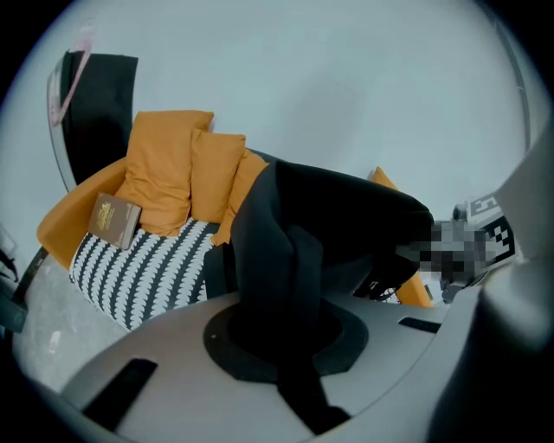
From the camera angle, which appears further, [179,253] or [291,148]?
[291,148]

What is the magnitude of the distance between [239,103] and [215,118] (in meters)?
0.12

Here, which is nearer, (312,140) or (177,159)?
(177,159)

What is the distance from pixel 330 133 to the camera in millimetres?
442

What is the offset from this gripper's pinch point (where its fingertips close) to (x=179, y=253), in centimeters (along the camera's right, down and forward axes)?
(-33.2, 5.6, 25.7)

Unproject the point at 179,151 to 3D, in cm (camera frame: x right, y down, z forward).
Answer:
(-33.7, -23.7, 35.7)

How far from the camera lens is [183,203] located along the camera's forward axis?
42.8 centimetres

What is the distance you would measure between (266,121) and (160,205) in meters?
0.50

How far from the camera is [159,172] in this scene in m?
0.36

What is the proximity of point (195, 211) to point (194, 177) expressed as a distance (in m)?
0.14

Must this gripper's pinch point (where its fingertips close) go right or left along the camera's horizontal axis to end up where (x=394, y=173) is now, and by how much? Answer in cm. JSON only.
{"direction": "right", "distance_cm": 56.8}

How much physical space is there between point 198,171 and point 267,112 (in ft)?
1.11

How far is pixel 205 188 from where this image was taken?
16.76 inches

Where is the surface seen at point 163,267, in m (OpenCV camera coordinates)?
(-0.350, 0.146, 0.312)

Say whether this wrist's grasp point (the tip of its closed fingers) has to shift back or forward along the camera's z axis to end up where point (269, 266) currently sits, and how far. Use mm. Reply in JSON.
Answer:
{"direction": "back", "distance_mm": 35}

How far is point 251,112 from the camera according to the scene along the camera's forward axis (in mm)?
414

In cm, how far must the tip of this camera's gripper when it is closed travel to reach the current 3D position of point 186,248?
42.5

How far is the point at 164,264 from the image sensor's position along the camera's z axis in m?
0.32

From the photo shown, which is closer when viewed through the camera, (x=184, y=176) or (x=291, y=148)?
(x=184, y=176)

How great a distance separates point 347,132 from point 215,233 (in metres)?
0.66

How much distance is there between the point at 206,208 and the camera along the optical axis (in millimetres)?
465

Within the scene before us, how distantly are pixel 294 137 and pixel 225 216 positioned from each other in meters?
0.41

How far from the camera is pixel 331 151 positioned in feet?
1.60

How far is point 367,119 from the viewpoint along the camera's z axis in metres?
0.38

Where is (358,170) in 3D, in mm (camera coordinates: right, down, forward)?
(373, -227, 522)
